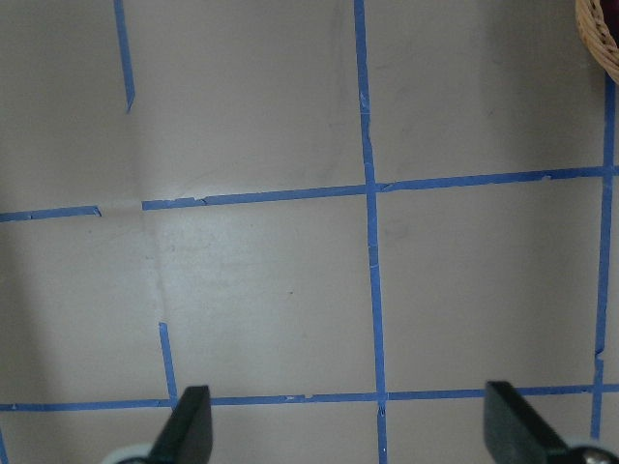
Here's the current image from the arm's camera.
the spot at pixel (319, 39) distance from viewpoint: 44.5 cm.
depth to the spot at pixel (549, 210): 46.0 cm.
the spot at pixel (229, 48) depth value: 45.4 cm.
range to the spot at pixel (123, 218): 49.8 cm.
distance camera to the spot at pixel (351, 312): 49.8 cm.
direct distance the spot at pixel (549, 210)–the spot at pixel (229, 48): 36.7 cm.
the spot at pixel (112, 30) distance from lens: 45.9 cm.
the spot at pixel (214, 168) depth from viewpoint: 47.9 cm.
